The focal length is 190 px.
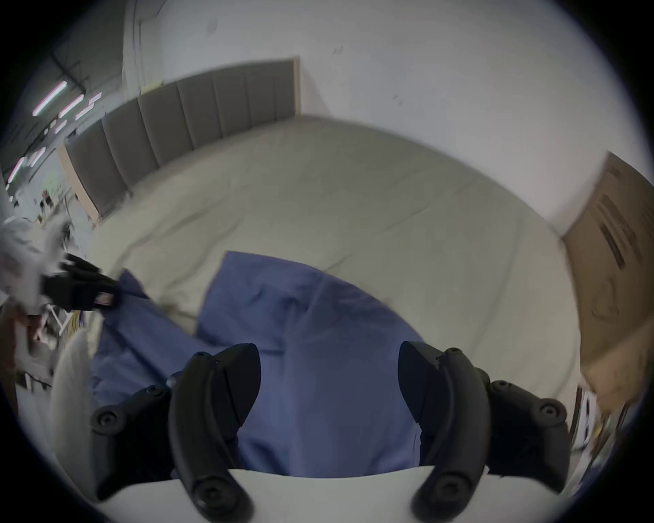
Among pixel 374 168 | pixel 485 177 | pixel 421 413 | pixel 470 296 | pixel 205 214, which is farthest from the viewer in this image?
pixel 485 177

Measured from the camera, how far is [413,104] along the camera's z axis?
0.574 m

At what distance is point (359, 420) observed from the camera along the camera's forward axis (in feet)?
0.466

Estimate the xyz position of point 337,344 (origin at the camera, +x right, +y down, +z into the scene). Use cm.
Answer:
(1.1, 8.5, 18.7)

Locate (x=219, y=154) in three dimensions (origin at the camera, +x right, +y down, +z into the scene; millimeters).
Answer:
(-317, -316, 460)

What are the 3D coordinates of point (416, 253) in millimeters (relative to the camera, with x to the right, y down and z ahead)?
(128, -12, 260)

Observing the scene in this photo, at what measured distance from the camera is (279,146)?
0.472 meters

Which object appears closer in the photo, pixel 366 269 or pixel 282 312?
pixel 282 312

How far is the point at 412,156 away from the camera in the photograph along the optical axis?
0.479 m

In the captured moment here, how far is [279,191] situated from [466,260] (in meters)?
0.344

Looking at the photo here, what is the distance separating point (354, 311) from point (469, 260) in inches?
8.34

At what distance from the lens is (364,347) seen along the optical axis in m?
0.185

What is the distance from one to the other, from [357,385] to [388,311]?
8.8cm

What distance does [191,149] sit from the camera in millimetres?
595

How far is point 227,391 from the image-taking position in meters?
0.063

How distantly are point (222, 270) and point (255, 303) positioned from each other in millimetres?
71

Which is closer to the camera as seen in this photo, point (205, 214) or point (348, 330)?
point (348, 330)

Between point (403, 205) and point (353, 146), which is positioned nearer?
point (403, 205)

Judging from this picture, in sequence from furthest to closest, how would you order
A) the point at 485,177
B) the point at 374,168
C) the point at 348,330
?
the point at 485,177
the point at 374,168
the point at 348,330

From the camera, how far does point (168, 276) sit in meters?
0.222

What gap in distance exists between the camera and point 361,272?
0.782 ft

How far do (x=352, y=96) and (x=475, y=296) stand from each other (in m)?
0.977

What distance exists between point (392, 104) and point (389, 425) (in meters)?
1.000
